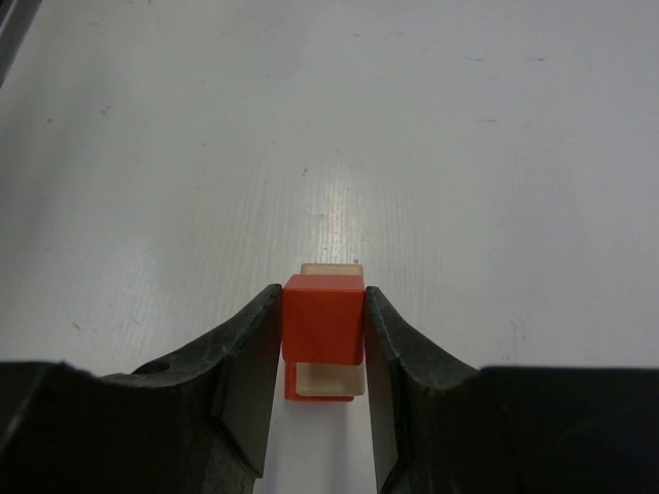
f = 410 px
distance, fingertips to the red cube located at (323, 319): 9 mm.
